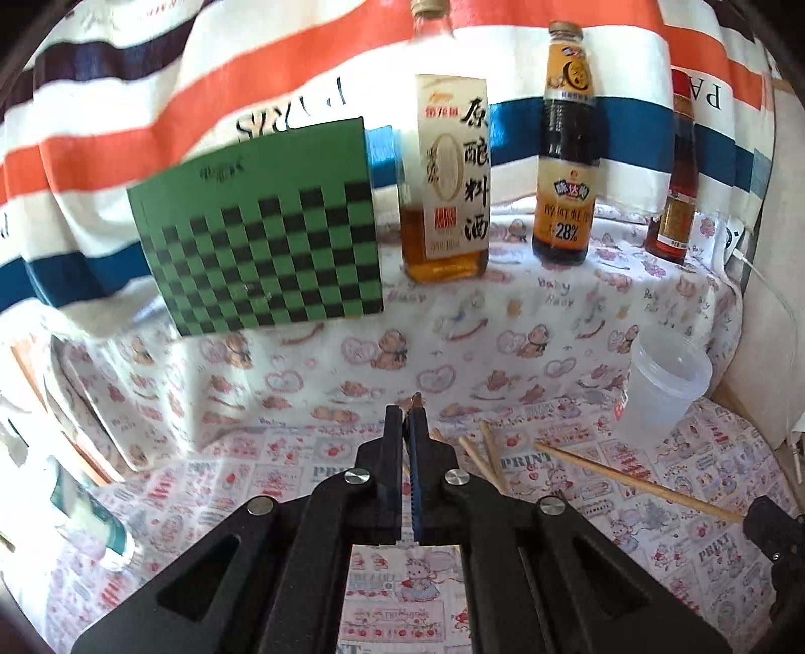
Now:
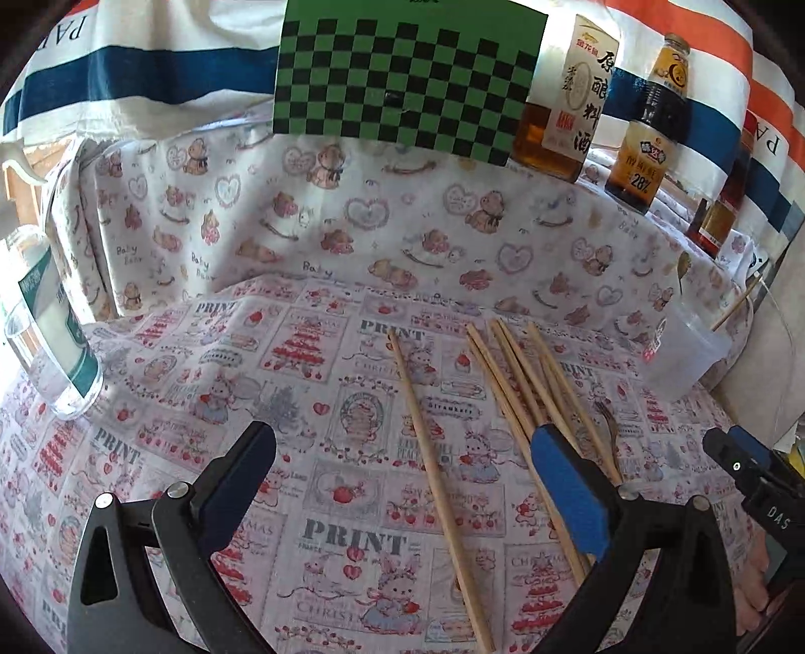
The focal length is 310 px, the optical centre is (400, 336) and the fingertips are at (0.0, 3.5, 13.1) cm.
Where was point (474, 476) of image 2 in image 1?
[415, 596]
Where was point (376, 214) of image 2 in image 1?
[291, 381]
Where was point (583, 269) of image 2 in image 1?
[519, 357]
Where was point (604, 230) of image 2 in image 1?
[529, 313]
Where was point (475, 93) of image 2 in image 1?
[320, 255]
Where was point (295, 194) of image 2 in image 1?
[224, 375]
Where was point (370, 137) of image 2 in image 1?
[253, 326]
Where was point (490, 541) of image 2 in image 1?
[431, 645]
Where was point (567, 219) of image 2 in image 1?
[480, 322]
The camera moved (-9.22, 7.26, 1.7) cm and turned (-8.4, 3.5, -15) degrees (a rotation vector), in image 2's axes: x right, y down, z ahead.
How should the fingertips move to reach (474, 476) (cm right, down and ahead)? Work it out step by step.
Match in image 1: (415, 596)
Lens distortion: too large to triangulate
Estimated depth ≈ 17.4 cm
Right of the camera ≈ 4.6 cm
Down from the camera ≈ 8.7 cm
Offset = (right, down, depth) - fingertips = (4.6, 8.7, 17.4) - (0.0, 3.5, 13.1) = (4.6, 5.2, 4.3) cm
Would closing now pinch that exact spot? no
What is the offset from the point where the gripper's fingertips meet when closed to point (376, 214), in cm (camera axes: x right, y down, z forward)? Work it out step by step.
Match in image 1: (291, 381)
Lens distortion: small
Corrected for the turn = (291, 381) rotated by (8.4, -3.5, 15) degrees = (268, 304)
Shift in x = 268 - 376 = -108 px
Pixels from centre = 268 - 400 = -132 px
Depth = (focal length × move right - pixels from centre × move ahead) / shift = (310 × (-9.22) - (-132) × 1.7) / (-108) = (-2858.2 - (-224.4)) / (-108) = -2633.8 / (-108) = 24.4 cm
Right of the camera ≈ -2.1 cm
Down from the camera ≈ -10.2 cm
Offset = (right, down, depth) - fingertips = (-2.1, -10.2, 24.4) - (0.0, 3.5, 13.1) = (-2.1, -13.7, 11.3) cm
Would closing now pinch that exact spot? no
